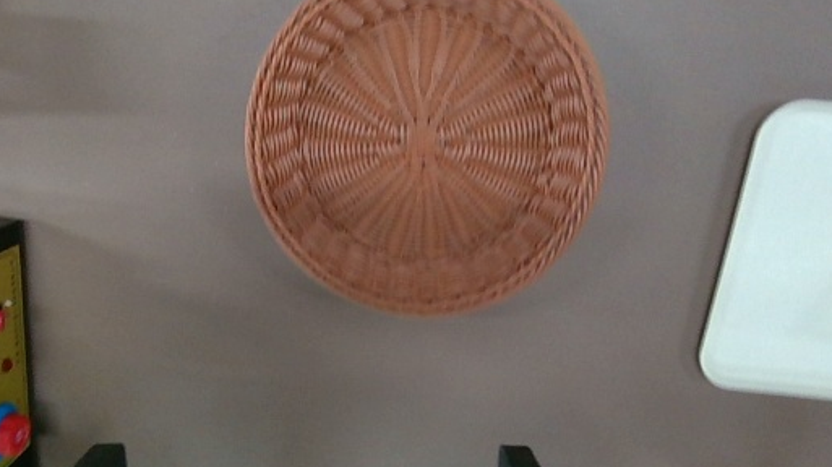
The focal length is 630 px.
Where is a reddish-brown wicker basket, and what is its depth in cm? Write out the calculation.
Position in the image: (425, 132)
Opposite edges: (245, 133), (608, 133)
Span in the image = 608 - 245 = 363 px
Physical span ≈ 29.2 cm
Distance = focal length × physical span / span in the image = 630 × 29.2 / 363 = 50.7 cm
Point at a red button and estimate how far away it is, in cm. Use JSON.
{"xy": [13, 435], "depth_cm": 62.1}
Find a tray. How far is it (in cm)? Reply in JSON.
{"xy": [798, 263], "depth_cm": 56.1}
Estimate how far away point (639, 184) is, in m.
0.556
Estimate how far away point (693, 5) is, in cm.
51.1
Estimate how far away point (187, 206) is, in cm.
60.4
